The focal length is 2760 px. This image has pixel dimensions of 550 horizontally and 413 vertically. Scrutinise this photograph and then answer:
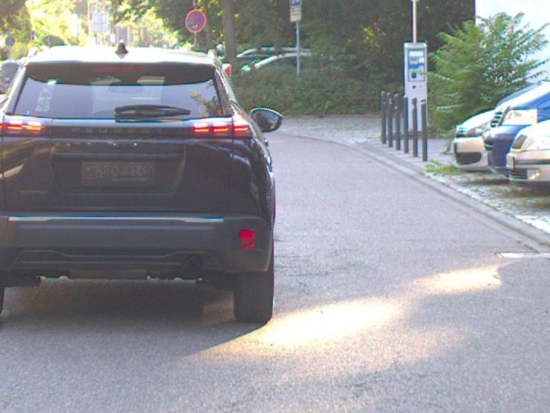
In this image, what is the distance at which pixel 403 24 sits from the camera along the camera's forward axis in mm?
69658

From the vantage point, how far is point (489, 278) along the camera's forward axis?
19255 millimetres

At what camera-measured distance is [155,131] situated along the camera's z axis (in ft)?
47.7

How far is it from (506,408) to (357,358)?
6.60 ft

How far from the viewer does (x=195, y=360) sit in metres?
13.9

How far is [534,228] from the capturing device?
2541 centimetres

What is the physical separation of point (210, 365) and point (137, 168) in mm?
1101

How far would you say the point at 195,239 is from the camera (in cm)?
1443

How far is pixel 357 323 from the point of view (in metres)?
15.9

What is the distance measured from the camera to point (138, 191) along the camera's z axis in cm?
1436

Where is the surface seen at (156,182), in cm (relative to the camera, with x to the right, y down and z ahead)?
(-62, -12, 1451)

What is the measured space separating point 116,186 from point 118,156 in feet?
0.58

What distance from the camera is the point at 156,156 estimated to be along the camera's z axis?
14498 mm

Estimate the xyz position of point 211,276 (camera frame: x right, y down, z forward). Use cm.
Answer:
(-34, 38, 1498)

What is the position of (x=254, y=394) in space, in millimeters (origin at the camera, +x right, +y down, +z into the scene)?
(-98, 851, 12679)

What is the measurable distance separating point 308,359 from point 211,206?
1019 millimetres

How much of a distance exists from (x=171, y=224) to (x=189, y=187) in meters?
0.27

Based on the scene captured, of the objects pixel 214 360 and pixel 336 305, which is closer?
pixel 214 360

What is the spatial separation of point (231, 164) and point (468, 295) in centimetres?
362
